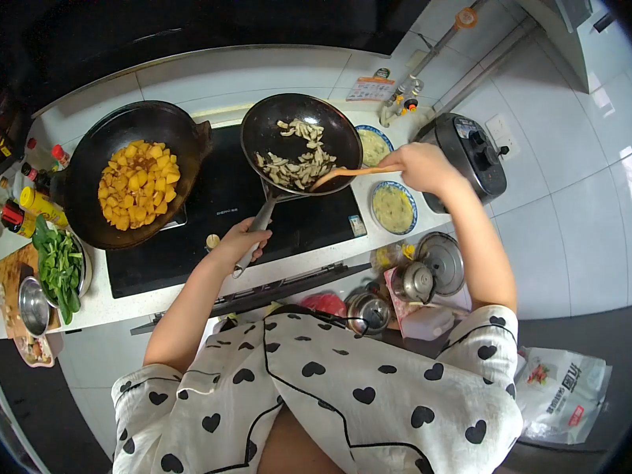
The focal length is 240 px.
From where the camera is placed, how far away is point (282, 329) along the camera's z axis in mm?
351

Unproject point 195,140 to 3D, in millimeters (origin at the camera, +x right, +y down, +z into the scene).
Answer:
(-262, -211, 453)

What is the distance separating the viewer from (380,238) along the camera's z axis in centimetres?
73.9

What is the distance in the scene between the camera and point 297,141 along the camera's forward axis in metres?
0.640

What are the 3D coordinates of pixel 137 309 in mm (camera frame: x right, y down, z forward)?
(-458, 193, 482)

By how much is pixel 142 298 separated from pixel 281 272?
386mm

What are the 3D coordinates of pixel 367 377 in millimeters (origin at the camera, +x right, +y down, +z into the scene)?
(56, 149, 224)

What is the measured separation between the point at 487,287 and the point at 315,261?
466 mm

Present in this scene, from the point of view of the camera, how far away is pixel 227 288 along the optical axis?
59.1 centimetres

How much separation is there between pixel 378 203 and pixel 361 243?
0.438 ft

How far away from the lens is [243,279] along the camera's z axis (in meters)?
0.608

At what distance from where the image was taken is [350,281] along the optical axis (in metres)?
1.475

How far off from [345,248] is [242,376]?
1.735 feet

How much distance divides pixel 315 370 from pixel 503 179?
33.79 inches

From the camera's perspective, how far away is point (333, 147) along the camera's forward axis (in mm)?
644

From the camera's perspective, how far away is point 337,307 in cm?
122.8

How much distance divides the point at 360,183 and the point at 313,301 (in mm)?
743

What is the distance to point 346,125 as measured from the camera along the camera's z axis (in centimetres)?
62.9
